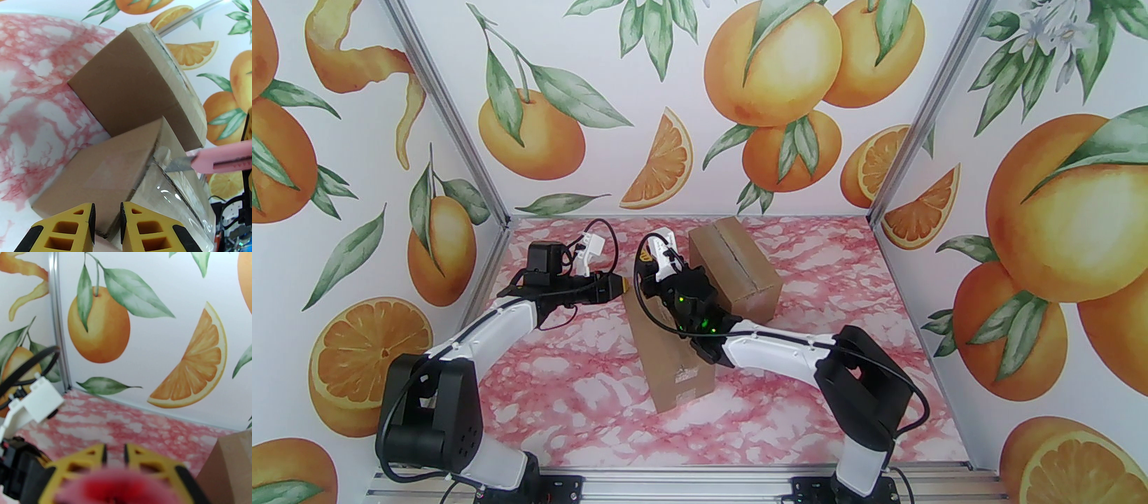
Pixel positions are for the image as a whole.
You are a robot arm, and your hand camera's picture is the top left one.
Give me the depth of the dull metal blade at x=176, y=167.
Options: 71 mm | 42 mm | 121 mm
-> 121 mm
To point directly at the knife at x=224, y=154, which way does the arm need to shift in the wrist camera view, upward or downward?
Options: up | down
-> up
Along the approach axis, how far is the knife at x=224, y=154 ahead of the jaws (millimeters)?
-> 6 mm
Is the target, the knife at x=224, y=154, left or right of where the fingers are?
Options: left | right
-> right
